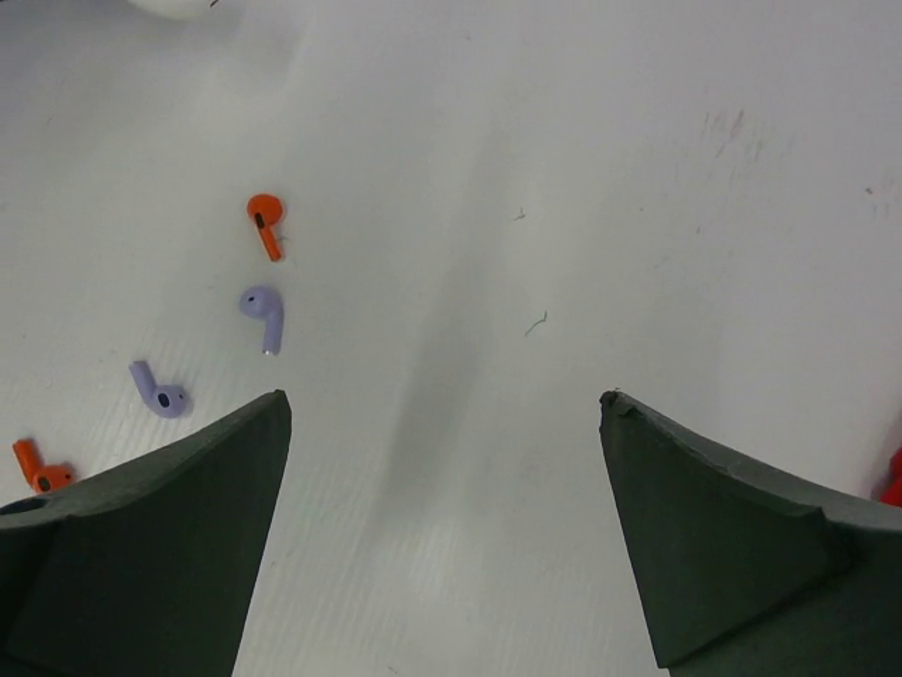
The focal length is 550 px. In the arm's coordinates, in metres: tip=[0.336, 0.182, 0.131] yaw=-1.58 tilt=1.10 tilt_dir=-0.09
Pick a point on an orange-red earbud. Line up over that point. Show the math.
Orange-red earbud: at (45, 478)
Where the gripper would land: (406, 424)
Gap right in the image ≈ -0.153 m
Gap up in the image ≈ -0.024 m
Image right, in the arm's axes = (cos(yaw), sin(yaw)) = (cos(-1.58), sin(-1.58)) = (-0.009, -1.000)
Image up, in the arm's axes = (-sin(yaw), cos(yaw)) = (1.000, -0.009)
Move = gap right × image right + gap up × image up = -0.153 × (-0.009, -1.000) + (-0.024) × (1.000, -0.009) = (-0.023, 0.153) m
New position = tip + move = (0.336, 0.182) + (-0.023, 0.153) = (0.313, 0.335) m
Distance to move = √((-0.023)² + 0.153²) = 0.155 m
Lined up already (within 0.02 m)? 0.155 ≥ 0.02, so no
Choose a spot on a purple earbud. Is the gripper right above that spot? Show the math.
Purple earbud: at (261, 303)
Where the gripper would land: (406, 424)
Gap right in the image ≈ -0.068 m
Gap up in the image ≈ 0.053 m
Image right, in the arm's axes = (cos(yaw), sin(yaw)) = (cos(-1.58), sin(-1.58)) = (-0.009, -1.000)
Image up, in the arm's axes = (-sin(yaw), cos(yaw)) = (1.000, -0.009)
Move = gap right × image right + gap up × image up = -0.068 × (-0.009, -1.000) + 0.053 × (1.000, -0.009) = (0.054, 0.068) m
New position = tip + move = (0.336, 0.182) + (0.054, 0.068) = (0.390, 0.250) m
Distance to move = √(0.054² + 0.068²) = 0.087 m
Lined up (within 0.02 m)? 0.087 ≥ 0.02, so no
